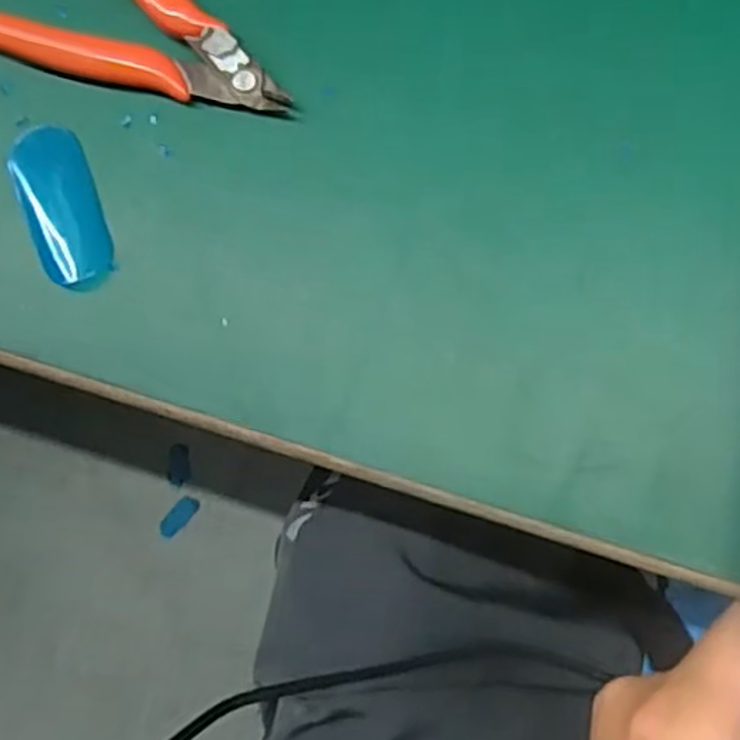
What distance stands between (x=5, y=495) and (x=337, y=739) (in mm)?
788

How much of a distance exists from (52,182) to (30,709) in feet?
3.179

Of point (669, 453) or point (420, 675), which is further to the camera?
point (420, 675)

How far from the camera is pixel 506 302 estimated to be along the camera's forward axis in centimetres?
25.6

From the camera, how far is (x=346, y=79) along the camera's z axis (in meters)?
0.271

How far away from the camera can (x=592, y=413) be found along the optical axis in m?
0.250

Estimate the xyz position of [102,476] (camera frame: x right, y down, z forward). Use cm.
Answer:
(-32.6, 12.7, 104.9)

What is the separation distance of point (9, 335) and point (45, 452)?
32.69 inches

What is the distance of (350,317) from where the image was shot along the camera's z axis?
26.0 centimetres

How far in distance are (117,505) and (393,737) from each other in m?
0.721

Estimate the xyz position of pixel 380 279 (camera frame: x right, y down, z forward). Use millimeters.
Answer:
(4, -29, 260)

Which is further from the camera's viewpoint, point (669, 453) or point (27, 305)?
point (27, 305)

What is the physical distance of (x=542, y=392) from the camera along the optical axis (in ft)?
0.826

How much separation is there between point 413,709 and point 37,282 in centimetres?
26.6

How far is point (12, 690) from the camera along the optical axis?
1.081 metres

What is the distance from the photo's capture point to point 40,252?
10.90 inches

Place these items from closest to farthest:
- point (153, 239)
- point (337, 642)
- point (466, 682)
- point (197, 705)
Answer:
point (153, 239) < point (466, 682) < point (337, 642) < point (197, 705)

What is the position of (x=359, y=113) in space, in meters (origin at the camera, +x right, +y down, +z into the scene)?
(-0.004, -0.087, 0.270)

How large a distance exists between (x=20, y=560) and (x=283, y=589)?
72.7cm

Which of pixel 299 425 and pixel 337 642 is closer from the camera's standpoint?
pixel 299 425

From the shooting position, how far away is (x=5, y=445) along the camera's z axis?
3.480ft

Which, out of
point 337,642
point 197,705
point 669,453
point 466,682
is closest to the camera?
point 669,453

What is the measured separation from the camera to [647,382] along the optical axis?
24.9 cm
